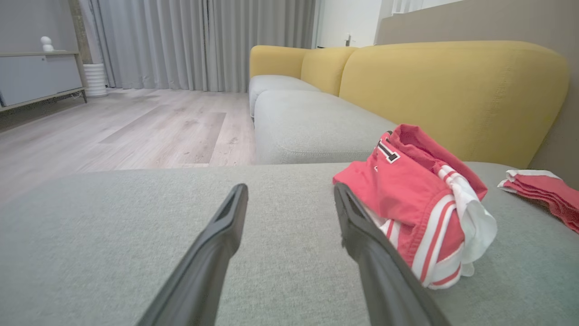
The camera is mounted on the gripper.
**Question:** Estimate the real-world distance between the spot at <240, 117> and the garment at <416, 199>.
Options: 210 centimetres | 143 centimetres
**Answer:** 210 centimetres

**Question:** Depth check: which is nearer the camera, the spot at <494, 244> or the garment at <416, 199>?
Options: the spot at <494, 244> | the garment at <416, 199>
**Answer:** the garment at <416, 199>

**Question:** If you measured from the camera, would the spot at <119, 158> or the spot at <134, 80> be closer?
Options: the spot at <134, 80> | the spot at <119, 158>
**Answer:** the spot at <119, 158>

